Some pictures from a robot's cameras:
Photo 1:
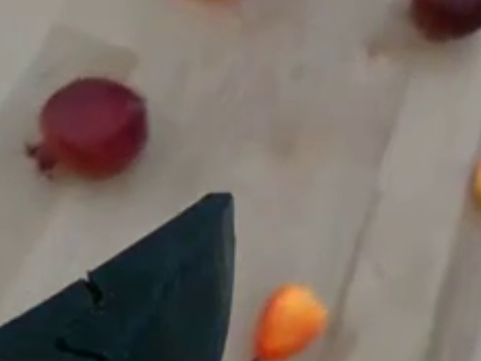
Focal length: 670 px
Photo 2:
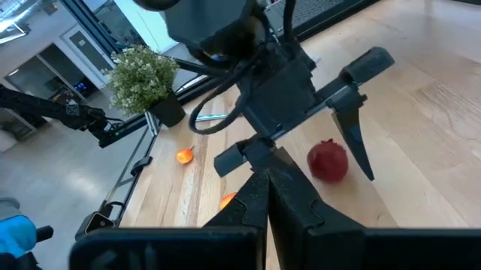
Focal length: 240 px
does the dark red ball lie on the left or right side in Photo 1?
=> Left.
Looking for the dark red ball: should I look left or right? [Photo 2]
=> Right.
